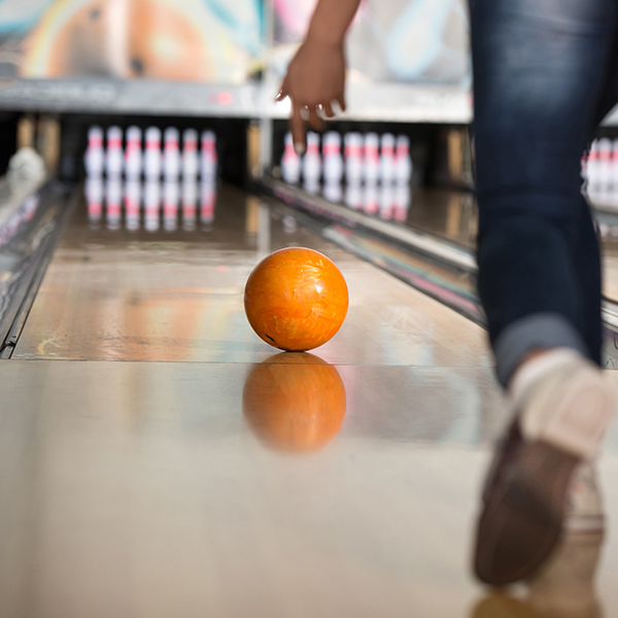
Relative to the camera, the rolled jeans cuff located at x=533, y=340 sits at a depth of 2140 millimeters.
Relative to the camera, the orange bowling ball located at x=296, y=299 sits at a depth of 3274 millimeters.
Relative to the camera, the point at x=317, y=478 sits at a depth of 2498 millimeters.
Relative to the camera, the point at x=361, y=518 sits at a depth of 2373 millimeters.
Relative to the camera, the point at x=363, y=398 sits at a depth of 2924 millimeters.
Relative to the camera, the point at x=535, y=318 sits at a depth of 2162 millimeters.
